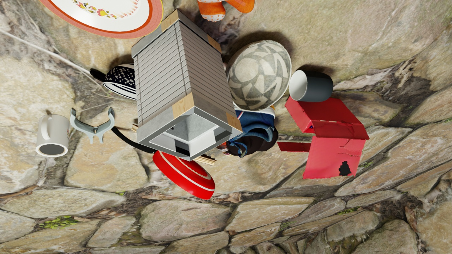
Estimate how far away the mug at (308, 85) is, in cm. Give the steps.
Edge pixels: (288, 85), (333, 85)
Physical span ≈ 12.7 cm
Span in the image = 333 − 288 = 45 px
Focal length ≈ 320 px
Distance = focal length × physical span ÷ span in the image = 320 × 12.7 ÷ 45 = 90.3 cm
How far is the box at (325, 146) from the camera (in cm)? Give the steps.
Edge pixels: (278, 142), (365, 142)
Physical span ≈ 25.8 cm
Span in the image = 365 − 278 = 87 px
Distance = focal length × physical span ÷ span in the image = 320 × 25.8 ÷ 87 = 94.9 cm
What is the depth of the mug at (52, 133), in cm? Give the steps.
Edge pixels: (52, 114), (52, 157)
Physical span ≈ 11.3 cm
Span in the image = 157 − 114 = 43 px
Distance = focal length × physical span ÷ span in the image = 320 × 11.3 ÷ 43 = 84.1 cm
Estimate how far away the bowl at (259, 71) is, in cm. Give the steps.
Edge pixels: (259, 41), (259, 110)
Physical span ≈ 17.3 cm
Span in the image = 110 − 41 = 69 px
Distance = focal length × physical span ÷ span in the image = 320 × 17.3 ÷ 69 = 80.2 cm
